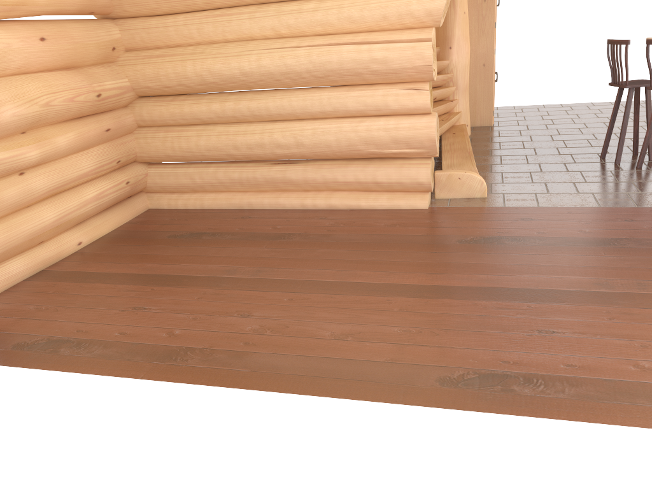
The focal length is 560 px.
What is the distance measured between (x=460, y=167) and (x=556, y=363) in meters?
3.42

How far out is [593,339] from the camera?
3.11 metres

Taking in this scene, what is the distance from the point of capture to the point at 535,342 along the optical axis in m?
3.12

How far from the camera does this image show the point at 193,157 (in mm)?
5932

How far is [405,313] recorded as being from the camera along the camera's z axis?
3549 millimetres

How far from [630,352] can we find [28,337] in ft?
11.8

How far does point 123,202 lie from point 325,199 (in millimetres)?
2153

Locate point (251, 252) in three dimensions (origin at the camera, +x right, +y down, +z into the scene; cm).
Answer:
(-63, 7, 475)

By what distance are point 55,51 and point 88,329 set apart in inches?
104

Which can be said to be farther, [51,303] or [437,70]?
[437,70]

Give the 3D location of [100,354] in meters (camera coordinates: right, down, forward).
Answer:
(-1.36, 0.66, 3.40)

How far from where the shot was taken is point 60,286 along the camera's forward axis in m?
4.41

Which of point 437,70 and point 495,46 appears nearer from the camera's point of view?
point 437,70

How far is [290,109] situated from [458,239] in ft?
6.85

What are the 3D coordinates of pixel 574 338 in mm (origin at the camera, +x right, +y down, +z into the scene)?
(1374, 520, 3127)

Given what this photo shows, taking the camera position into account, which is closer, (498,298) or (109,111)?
(498,298)

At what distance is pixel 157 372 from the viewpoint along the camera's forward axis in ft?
10.4

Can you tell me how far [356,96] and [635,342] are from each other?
127 inches

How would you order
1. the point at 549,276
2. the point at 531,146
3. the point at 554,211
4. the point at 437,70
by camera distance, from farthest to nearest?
the point at 437,70 → the point at 531,146 → the point at 554,211 → the point at 549,276

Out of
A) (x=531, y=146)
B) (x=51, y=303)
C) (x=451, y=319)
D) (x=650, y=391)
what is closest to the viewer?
(x=650, y=391)

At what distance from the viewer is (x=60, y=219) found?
494cm

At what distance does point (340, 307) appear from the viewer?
3695 millimetres

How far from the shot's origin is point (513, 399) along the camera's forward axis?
268cm
